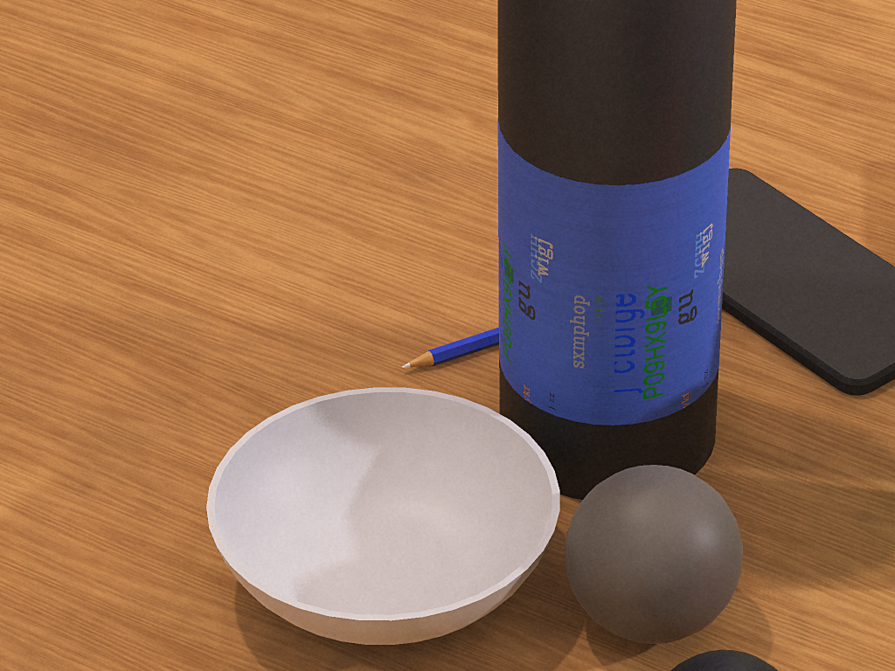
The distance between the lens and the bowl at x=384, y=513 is 130 centimeters.
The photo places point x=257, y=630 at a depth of 126 centimeters.
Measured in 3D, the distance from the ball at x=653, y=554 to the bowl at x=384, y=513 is 14 centimeters.
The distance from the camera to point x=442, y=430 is 130 centimeters.
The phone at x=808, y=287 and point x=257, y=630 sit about 30 centimeters from each other.
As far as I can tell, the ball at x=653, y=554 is 120 centimeters from the camera.
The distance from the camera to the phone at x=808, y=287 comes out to 140 centimeters.
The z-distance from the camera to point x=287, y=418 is 129 centimeters.
